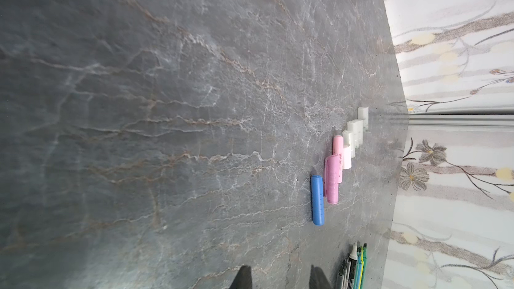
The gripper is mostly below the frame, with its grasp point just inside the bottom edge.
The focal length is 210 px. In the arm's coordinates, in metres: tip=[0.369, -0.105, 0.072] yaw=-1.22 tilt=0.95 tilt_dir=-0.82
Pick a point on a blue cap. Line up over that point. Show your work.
Blue cap: at (316, 179)
Going straight down, the gripper lands at: (202, 234)
Offset right in the picture ≈ 0.131 m
Offset up in the picture ≈ 0.009 m
Picture right, in the arm's axes = (cos(yaw), sin(yaw)) = (cos(-1.22), sin(-1.22)) = (0.344, -0.939)
Picture up, in the arm's axes = (-sin(yaw), cos(yaw)) = (0.939, 0.344)
Move = offset right × picture right + offset up × picture up = 0.131 × (0.344, -0.939) + 0.009 × (0.939, 0.344) = (0.054, -0.120) m
New position = tip + move = (0.369, -0.105) + (0.054, -0.120) = (0.423, -0.225) m
Length of the move = √(0.054² + (-0.120)²) = 0.132 m
Already lined up (within 0.02 m)? 0.132 ≥ 0.02, so no
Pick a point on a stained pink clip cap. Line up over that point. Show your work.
Stained pink clip cap: at (332, 160)
Going straight down, the gripper lands at: (202, 234)
Offset right in the picture ≈ 0.159 m
Offset up in the picture ≈ 0.025 m
Picture right, in the arm's axes = (cos(yaw), sin(yaw)) = (cos(-1.22), sin(-1.22)) = (0.344, -0.939)
Picture up, in the arm's axes = (-sin(yaw), cos(yaw)) = (0.939, 0.344)
Move = offset right × picture right + offset up × picture up = 0.159 × (0.344, -0.939) + 0.025 × (0.939, 0.344) = (0.078, -0.141) m
New position = tip + move = (0.369, -0.105) + (0.078, -0.141) = (0.447, -0.246) m
Length of the move = √(0.078² + (-0.141)²) = 0.161 m
Already lined up (within 0.02 m)? 0.161 ≥ 0.02, so no
